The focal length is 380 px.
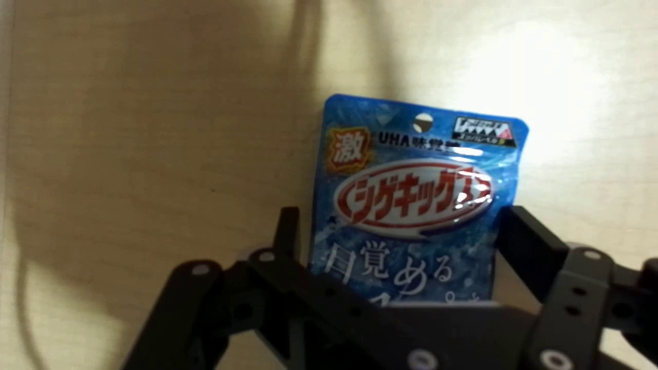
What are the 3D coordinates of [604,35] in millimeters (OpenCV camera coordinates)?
(116, -64, 161)

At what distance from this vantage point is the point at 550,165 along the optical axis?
6.42 inches

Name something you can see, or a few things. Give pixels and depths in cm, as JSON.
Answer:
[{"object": "desk", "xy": [128, 128], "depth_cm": 18.4}, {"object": "sachet", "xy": [410, 195], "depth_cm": 16.1}]

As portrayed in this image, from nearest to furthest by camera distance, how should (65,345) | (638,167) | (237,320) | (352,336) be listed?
(352,336) < (237,320) < (638,167) < (65,345)

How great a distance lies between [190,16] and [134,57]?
0.03 meters

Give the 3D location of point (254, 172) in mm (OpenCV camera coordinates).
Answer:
(-36, -6, 177)

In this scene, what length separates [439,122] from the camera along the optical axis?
0.16 meters

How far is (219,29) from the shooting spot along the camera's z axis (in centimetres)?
17.9

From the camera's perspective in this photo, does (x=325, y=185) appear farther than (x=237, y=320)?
Yes

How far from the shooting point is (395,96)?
170mm

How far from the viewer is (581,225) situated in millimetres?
162

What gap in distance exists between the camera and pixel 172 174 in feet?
0.60

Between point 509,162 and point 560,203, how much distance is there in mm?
30

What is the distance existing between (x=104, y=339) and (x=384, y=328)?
0.17 m

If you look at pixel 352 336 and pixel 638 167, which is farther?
pixel 638 167

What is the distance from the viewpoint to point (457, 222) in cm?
15.9

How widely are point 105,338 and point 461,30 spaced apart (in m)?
0.22

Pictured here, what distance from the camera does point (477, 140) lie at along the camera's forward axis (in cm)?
15.9
